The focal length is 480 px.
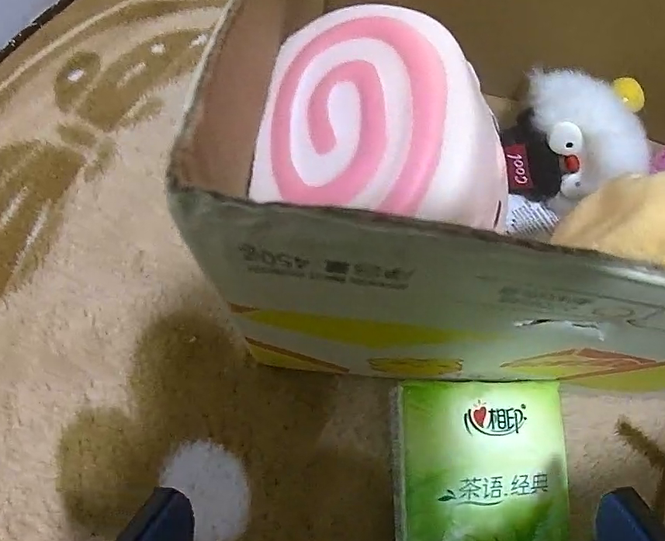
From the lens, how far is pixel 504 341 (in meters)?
0.10

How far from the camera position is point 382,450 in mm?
147

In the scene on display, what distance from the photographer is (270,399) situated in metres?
0.15

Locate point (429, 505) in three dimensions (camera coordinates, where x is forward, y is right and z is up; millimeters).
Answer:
(115, 25, -62)

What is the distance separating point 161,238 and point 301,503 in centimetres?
10.9

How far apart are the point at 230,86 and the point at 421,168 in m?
0.04

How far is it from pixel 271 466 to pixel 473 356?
2.95 inches

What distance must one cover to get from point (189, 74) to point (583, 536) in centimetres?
26.0

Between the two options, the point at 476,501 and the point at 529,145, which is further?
the point at 529,145

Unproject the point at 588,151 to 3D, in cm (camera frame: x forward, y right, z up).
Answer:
(15.5, 9.1, 4.7)

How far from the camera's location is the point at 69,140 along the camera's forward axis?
0.697 ft

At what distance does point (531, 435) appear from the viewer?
124 millimetres

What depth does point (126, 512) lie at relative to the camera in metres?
0.13

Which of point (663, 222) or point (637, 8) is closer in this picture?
point (663, 222)

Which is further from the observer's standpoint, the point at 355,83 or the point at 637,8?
the point at 637,8

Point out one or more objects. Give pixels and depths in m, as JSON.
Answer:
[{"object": "yellow plush", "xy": [658, 211], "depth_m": 0.079}, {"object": "pink swirl cushion", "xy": [364, 110], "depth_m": 0.098}, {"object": "cardboard box", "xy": [557, 306], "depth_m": 0.074}, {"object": "green tissue pack", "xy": [479, 508], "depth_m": 0.114}, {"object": "white fluffy toy", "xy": [580, 133], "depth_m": 0.154}, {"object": "beige patterned round carpet", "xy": [13, 312], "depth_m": 0.162}]

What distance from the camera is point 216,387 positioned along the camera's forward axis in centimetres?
15.4

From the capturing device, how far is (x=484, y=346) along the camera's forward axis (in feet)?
0.34
